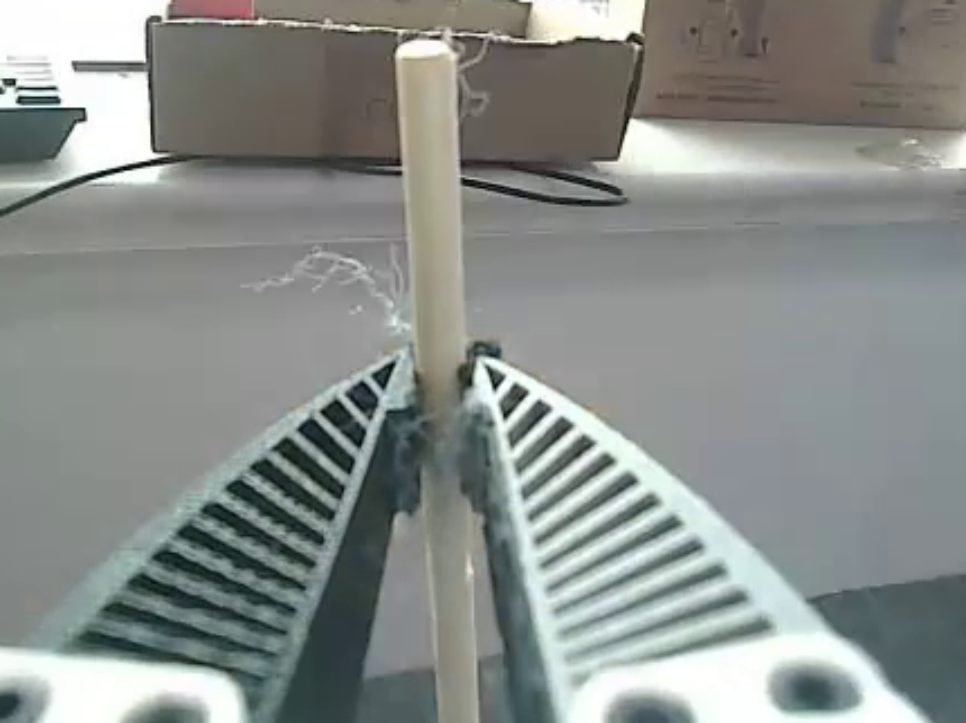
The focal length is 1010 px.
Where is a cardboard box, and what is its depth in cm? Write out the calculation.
Position in the image: (288, 84)
Endpoints: (148, 69), (636, 74)
Apparent size = sqrt((636 - 148)^2 + (74 - 69)^2) = 488 px
Actual size: about 18.1 cm
Distance from the camera = focal length * actual size / apparent size = 1010 * 18.1 / 488 = 37.5 cm
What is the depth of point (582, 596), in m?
0.091
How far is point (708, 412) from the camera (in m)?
0.519
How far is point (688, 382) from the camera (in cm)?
51.0
